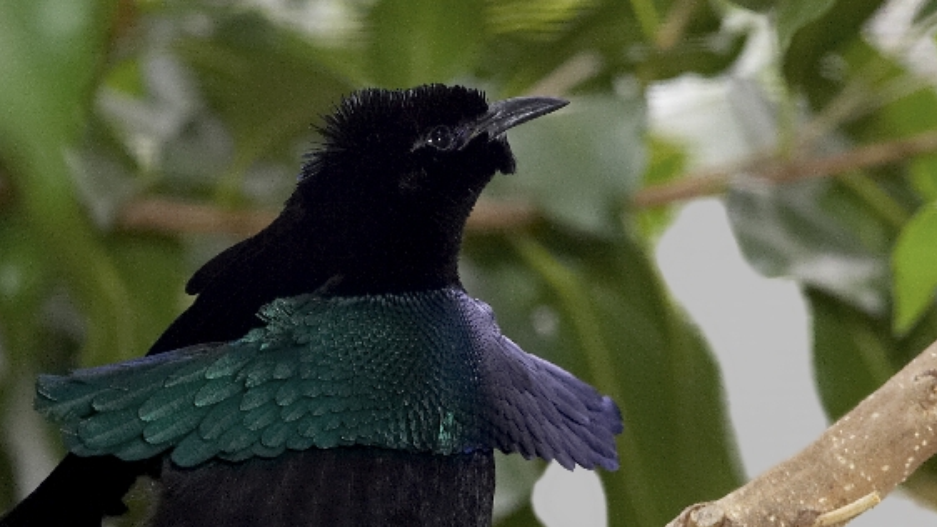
### Along the viewing direction, how far away is the green leaf at 629,371? Answer in millimeters. Tell me briefly.
The camera is separated from the green leaf at 629,371 by 739 mm.

